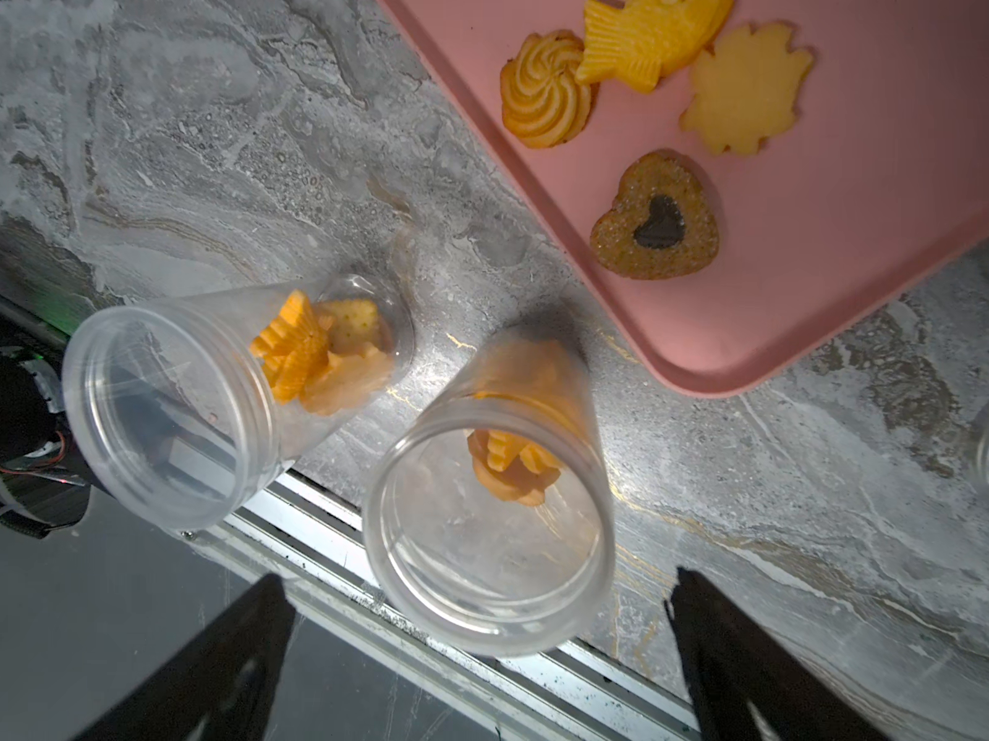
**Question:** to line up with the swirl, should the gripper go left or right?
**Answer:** Right.

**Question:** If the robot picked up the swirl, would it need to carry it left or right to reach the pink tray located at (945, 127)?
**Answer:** Right.

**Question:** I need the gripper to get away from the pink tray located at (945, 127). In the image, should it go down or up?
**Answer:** Down.

